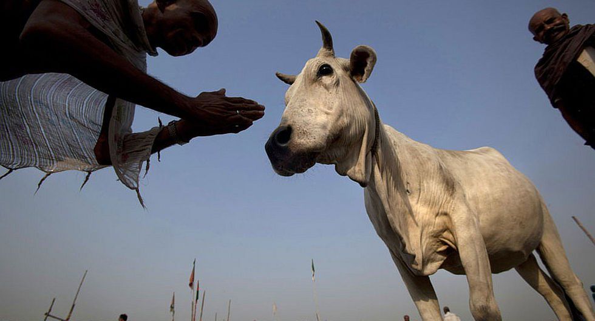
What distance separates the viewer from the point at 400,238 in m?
3.02

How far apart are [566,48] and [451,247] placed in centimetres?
221

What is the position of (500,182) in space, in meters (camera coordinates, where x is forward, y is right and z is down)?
(3.78, 2.19, 0.24)

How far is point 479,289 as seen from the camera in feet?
9.20

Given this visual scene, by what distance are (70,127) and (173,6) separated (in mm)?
912

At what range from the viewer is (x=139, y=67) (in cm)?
184

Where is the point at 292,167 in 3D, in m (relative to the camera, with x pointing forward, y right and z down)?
(2.50, -0.03, 0.05)

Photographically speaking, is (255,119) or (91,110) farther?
(91,110)

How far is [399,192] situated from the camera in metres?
3.27

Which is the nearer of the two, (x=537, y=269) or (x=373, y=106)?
(x=373, y=106)

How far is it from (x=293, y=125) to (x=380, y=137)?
1.15m

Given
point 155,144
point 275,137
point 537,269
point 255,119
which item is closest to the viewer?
point 255,119

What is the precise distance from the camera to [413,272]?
3.29 metres

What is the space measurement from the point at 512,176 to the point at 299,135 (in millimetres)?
2957

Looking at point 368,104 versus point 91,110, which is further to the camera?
point 368,104

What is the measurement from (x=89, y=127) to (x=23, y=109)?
0.32 meters

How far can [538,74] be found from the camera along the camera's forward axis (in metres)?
3.77

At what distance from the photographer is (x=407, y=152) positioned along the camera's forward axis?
11.8ft

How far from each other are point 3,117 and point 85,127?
376 mm

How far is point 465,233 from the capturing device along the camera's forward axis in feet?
9.77

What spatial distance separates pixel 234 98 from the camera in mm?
1717

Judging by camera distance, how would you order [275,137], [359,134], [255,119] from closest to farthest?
1. [255,119]
2. [275,137]
3. [359,134]

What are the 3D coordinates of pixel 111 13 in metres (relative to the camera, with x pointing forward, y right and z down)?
(1.57, -0.84, -0.66)
